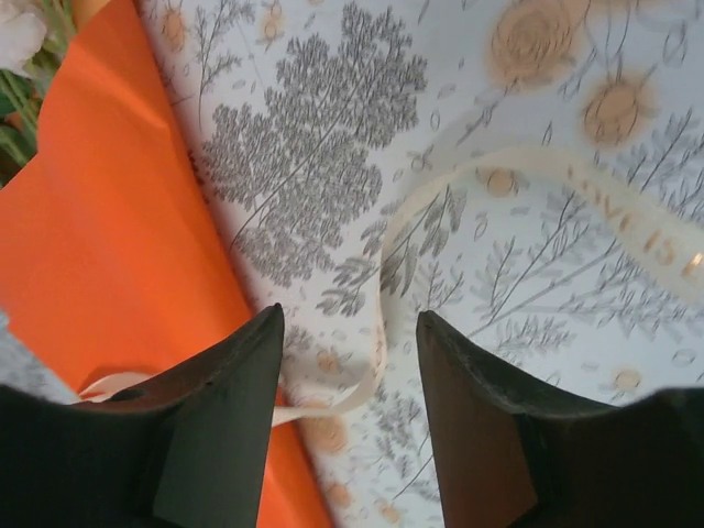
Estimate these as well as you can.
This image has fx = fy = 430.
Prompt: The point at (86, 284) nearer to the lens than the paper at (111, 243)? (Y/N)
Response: N.

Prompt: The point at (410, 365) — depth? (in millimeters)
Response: 230

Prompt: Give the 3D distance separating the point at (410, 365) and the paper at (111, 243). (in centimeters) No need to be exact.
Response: 19

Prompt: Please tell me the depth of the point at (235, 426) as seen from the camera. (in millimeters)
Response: 88

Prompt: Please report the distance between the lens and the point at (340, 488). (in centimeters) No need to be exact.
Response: 29

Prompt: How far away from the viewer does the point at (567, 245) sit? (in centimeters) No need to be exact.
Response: 17

